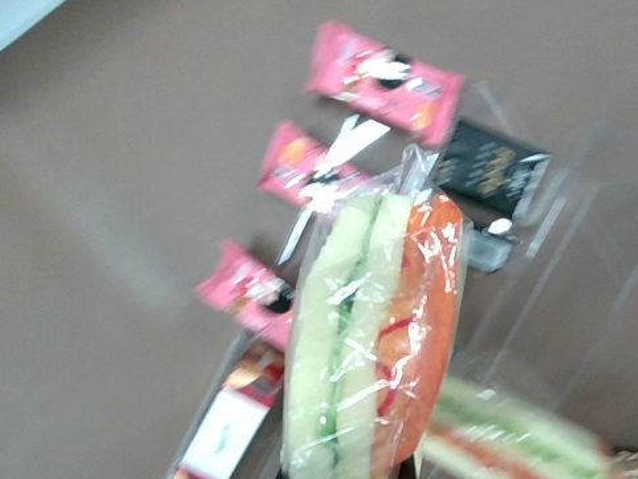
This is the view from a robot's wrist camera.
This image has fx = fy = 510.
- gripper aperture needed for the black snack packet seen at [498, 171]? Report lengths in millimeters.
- approximately 49 millimeters
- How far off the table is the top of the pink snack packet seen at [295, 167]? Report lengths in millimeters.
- approximately 63 millimeters
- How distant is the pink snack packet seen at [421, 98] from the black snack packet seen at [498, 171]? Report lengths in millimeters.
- approximately 96 millimeters
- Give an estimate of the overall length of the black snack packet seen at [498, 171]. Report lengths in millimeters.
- approximately 69 millimeters
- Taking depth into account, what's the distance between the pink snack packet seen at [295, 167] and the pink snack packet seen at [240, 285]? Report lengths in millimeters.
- approximately 109 millimeters
